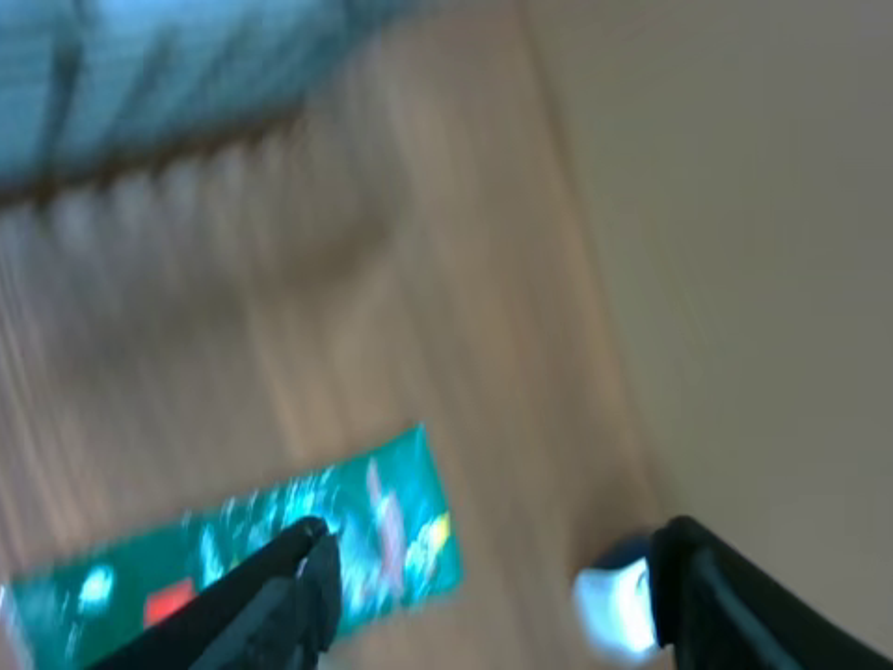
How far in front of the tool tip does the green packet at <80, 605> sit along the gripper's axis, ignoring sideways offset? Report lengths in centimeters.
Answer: Approximately 18.6 cm.
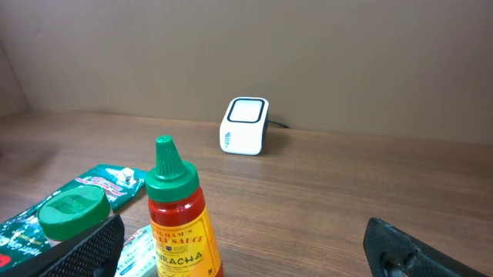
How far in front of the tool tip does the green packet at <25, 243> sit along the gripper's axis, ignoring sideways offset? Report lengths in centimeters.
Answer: Approximately 15.6 cm.
